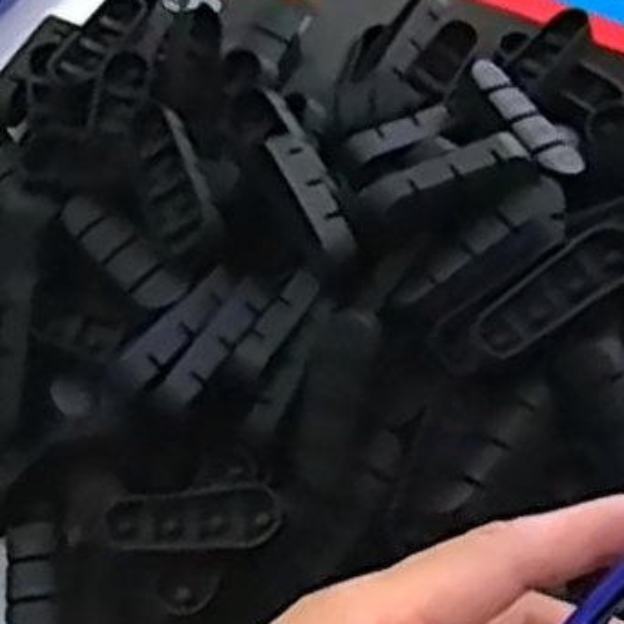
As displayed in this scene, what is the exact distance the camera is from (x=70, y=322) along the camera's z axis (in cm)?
37.8

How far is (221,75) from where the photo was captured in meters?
0.416

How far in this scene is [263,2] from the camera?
477 millimetres

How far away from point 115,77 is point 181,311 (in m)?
0.101

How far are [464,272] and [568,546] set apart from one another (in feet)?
0.318

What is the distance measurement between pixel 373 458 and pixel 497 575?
3.34 inches

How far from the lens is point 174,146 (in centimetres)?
37.6

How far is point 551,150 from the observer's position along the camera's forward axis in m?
0.398

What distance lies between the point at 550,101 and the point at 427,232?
107mm

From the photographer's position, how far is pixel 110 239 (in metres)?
0.372

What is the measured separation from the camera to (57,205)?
0.388 meters

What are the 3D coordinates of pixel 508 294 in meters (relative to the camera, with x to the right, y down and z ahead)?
(0.052, -0.004, 0.347)

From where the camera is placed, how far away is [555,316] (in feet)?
1.120

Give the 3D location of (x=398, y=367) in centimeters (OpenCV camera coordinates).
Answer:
(2.4, 1.5, 35.5)

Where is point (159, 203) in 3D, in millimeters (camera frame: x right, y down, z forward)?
(-42, -30, 372)

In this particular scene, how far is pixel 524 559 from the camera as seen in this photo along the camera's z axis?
10.92 inches
